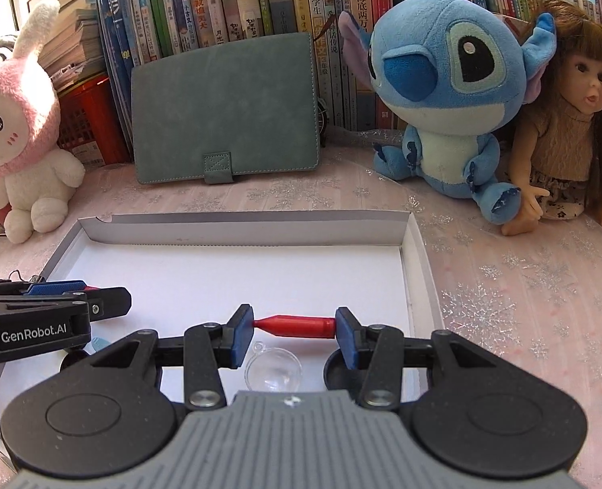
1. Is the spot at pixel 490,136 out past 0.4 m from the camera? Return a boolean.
False
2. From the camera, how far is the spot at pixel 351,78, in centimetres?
31.1 cm.
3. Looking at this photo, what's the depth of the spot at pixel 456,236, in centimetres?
22.7 cm.
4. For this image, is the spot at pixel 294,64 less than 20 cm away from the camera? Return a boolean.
False
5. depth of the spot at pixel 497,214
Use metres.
0.203 m.
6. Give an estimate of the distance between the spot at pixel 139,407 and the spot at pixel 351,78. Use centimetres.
36.1 cm.
